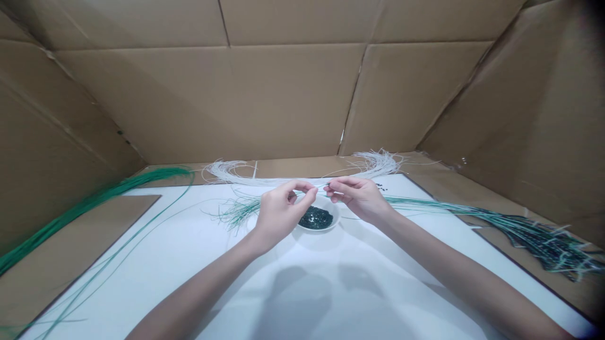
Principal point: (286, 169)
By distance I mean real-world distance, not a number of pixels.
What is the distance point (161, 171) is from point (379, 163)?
2.652ft

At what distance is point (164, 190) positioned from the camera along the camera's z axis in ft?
1.545

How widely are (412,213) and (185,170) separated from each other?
72.6 cm

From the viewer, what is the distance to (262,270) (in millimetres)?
266

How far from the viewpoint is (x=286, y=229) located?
7.10 inches

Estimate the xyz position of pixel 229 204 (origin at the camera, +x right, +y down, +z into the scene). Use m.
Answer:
(-0.152, 0.123, 0.400)

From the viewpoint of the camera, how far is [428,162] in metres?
0.568

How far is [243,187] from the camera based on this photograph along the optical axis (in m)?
0.468

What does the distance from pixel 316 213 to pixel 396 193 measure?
256 millimetres

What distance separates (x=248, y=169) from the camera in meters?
0.569

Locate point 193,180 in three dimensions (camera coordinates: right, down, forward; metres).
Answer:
(-0.316, 0.049, 0.508)

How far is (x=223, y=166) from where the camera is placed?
1.843 feet

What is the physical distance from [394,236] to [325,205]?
17.1 cm

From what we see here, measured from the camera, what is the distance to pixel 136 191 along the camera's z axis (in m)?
0.465

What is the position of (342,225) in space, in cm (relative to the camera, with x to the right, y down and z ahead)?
(12.6, 16.8, 34.0)

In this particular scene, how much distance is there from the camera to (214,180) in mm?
503
